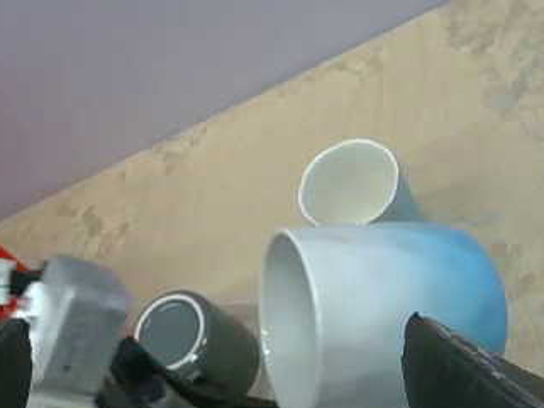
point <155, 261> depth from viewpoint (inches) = 29
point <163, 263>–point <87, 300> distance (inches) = 20
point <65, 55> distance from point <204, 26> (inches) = 6
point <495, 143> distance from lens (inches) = 24
